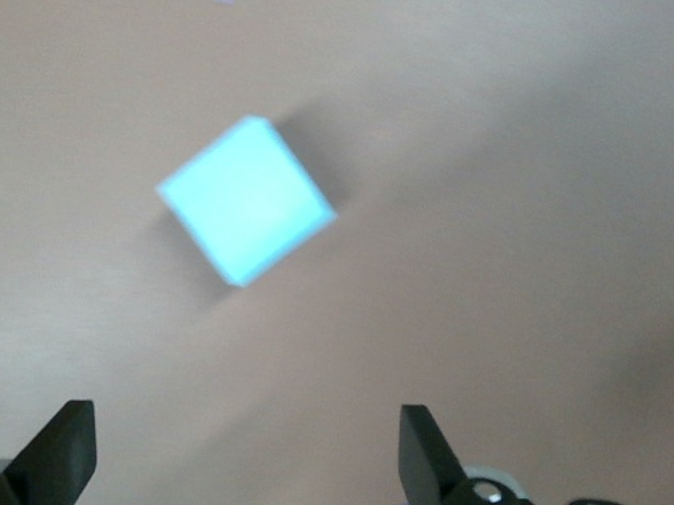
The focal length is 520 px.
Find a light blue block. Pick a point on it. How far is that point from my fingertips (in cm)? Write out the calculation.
Where the fingertips would meet: pixel (248, 431), depth: about 16.4 cm
Light blue block: pixel (242, 197), depth: about 25.5 cm
Forward = object depth - fingertip depth = 25.5 - 16.4 = 9.1 cm
Right of the fingertips: about -0.8 cm
Down from the fingertips: about -8.1 cm
Total distance = sqrt(forward^2 + right^2 + down^2) = sqrt(9.1^2 + (-0.8)^2 + (-8.1)^2) = 12.2 cm
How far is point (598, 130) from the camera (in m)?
0.30
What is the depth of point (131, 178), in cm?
31.0
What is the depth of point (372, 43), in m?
0.30
